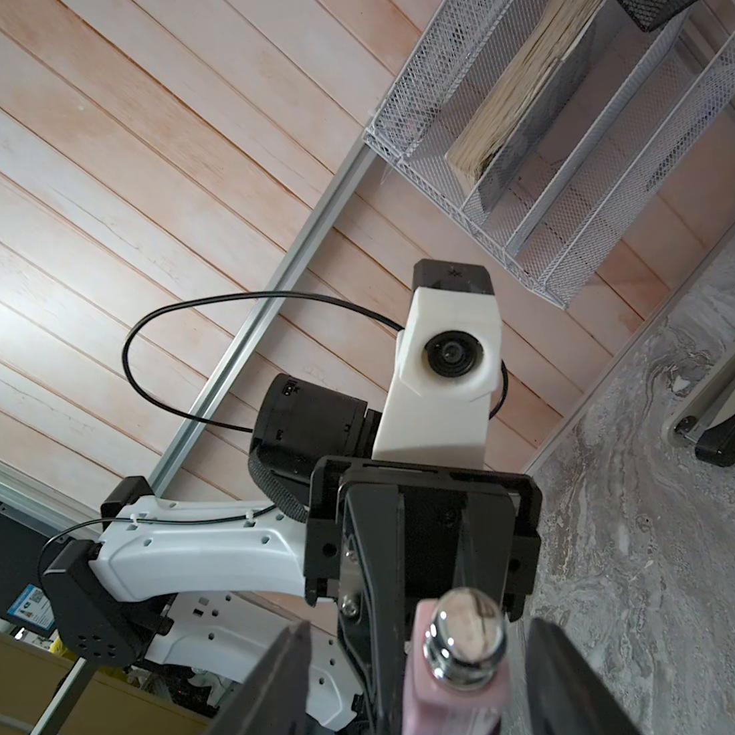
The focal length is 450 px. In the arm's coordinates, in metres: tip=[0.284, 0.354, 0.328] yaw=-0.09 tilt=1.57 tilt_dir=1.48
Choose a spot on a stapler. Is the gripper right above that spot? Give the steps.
Stapler: at (718, 419)
Where the gripper would land: (480, 673)
Offset right in the picture ≈ 0.076 m
Offset up in the picture ≈ 0.297 m
Picture right, in the arm's axes = (cos(yaw), sin(yaw)) = (cos(-0.09), sin(-0.09)) = (0.996, -0.090)
Picture up, in the arm's axes = (-sin(yaw), cos(yaw)) = (0.090, 0.996)
Move = offset right × picture right + offset up × picture up = 0.076 × (0.996, -0.090) + 0.297 × (0.090, 0.996) = (0.102, 0.289) m
New position = tip + move = (0.284, 0.354) + (0.102, 0.289) = (0.386, 0.643) m
Length of the move = √(0.102² + 0.289²) = 0.306 m
Lined up (within 0.02 m)? 0.306 ≥ 0.02, so no
